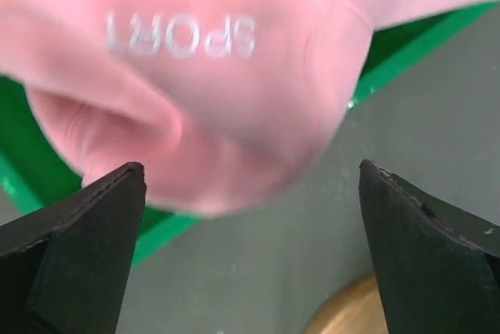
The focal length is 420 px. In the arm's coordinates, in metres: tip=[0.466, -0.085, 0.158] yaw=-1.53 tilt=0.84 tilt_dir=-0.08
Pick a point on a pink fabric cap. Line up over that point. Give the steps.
Pink fabric cap: pixel (210, 71)
Spot straight below the gripper: (250, 172)
Error right in the image ≈ -0.015 m
Error up in the image ≈ 0.034 m
Image right, in the arm's axes = (cos(yaw), sin(yaw)) = (cos(-1.53), sin(-1.53)) = (0.041, -0.999)
Image up, in the arm's axes = (-sin(yaw), cos(yaw)) = (0.999, 0.041)
Move = error right * image right + error up * image up = -0.015 * (0.041, -0.999) + 0.034 * (0.999, 0.041) = (0.033, 0.016) m
Goal = tip + move = (0.466, -0.085) + (0.033, 0.016) = (0.499, -0.069) m
Distance to move = sqrt(0.033^2 + 0.016^2) = 0.037 m
Already lined up (within 0.02 m)? 0.037 >= 0.02, so no
